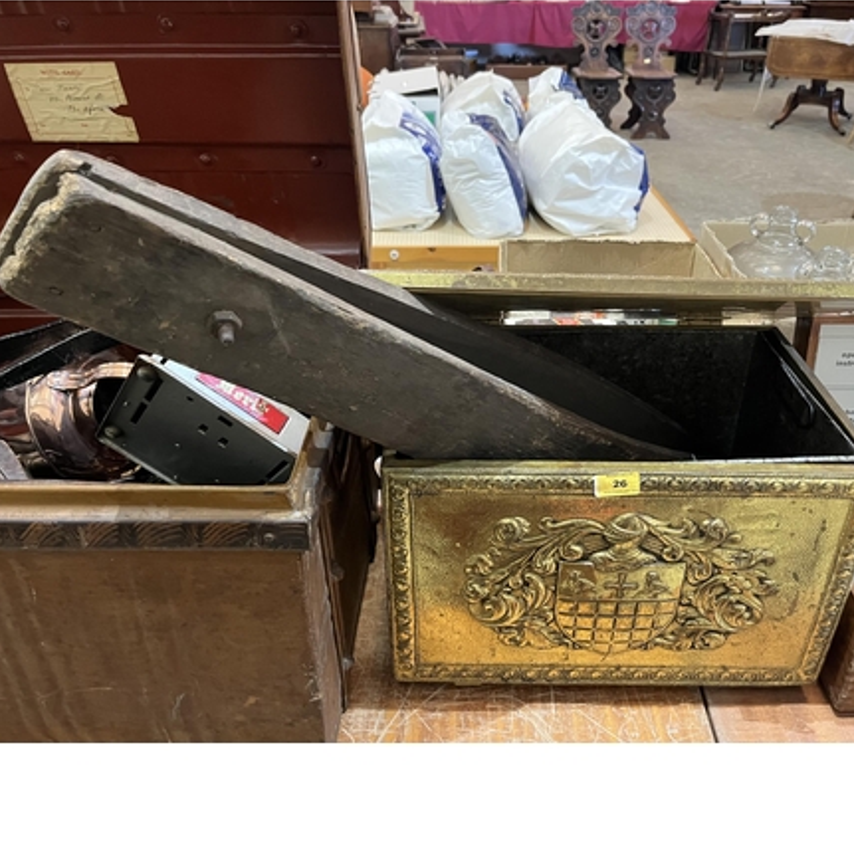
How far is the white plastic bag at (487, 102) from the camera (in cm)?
277.3
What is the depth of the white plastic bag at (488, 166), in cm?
232.2
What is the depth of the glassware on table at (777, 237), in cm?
133.4
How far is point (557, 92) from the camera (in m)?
3.12
